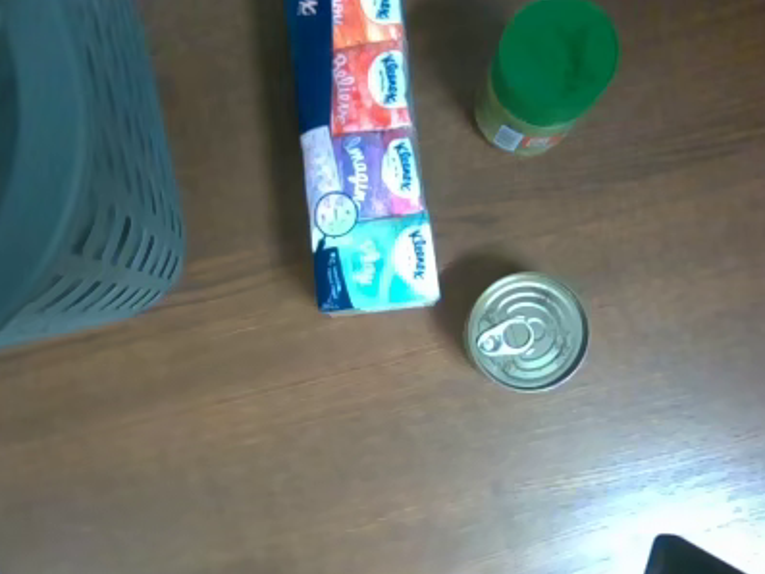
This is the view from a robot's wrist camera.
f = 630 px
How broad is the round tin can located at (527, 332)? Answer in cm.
7.6

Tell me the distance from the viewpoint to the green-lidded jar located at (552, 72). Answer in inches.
13.7

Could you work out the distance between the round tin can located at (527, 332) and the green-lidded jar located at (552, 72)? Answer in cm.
15.3

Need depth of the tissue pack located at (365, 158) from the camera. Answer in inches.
14.9

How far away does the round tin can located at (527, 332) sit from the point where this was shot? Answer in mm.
397

